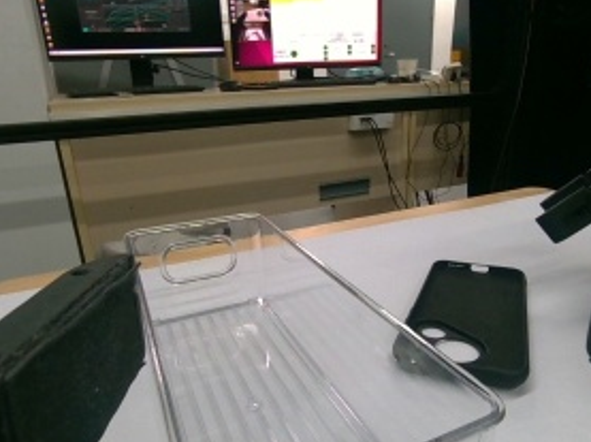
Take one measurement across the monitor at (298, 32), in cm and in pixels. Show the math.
Physical size ≈ 58.6 cm
Edge pixels: (231, 32), (380, 32)
Apparent size = 380 - 231 = 149 px
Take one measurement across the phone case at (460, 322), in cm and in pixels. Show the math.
Physical size ≈ 8.0 cm
Edge pixels: (408, 318), (525, 328)
Apparent size = √((525 - 408)² + (328 - 318)²) = 117 px
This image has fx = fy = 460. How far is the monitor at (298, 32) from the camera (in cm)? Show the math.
Depth = focal length · physical size / apparent size = 460 · 58.6 / 149 = 180.9 cm
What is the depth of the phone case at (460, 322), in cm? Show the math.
Depth = focal length · physical size / apparent size = 460 · 8.0 / 117 = 31.5 cm
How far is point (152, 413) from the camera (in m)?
0.260
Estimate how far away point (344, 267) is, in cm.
44.2
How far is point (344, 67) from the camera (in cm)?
185.1
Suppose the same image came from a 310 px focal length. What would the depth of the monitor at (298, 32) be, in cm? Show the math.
Depth = focal length · physical size / apparent size = 310 · 58.6 / 149 = 121.9 cm
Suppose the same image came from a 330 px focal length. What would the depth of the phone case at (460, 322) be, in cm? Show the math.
Depth = focal length · physical size / apparent size = 330 · 8.0 / 117 = 22.6 cm
